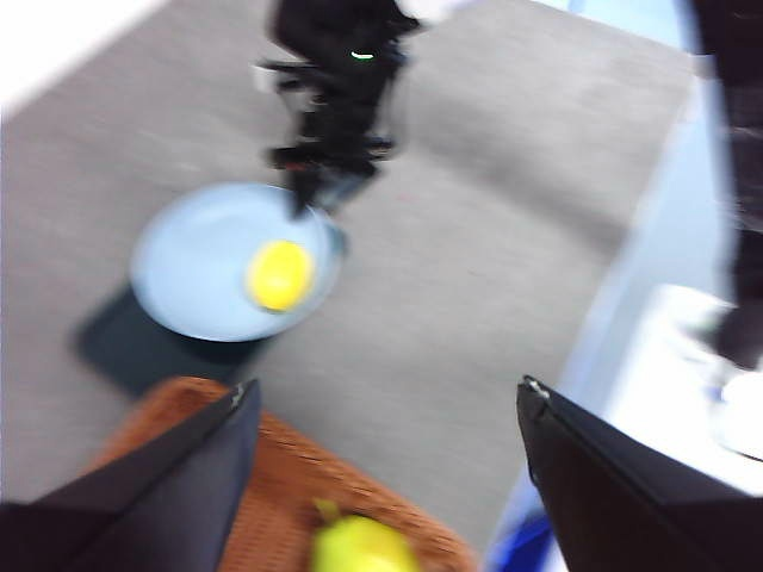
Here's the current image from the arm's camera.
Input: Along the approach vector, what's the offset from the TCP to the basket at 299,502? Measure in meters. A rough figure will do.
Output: 0.25 m.
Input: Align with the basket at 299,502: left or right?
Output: Left.
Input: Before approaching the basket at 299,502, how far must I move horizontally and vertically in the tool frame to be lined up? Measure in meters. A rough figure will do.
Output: 0.08 m left, 0.26 m down.
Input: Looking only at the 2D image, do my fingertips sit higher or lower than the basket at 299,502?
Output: Higher.
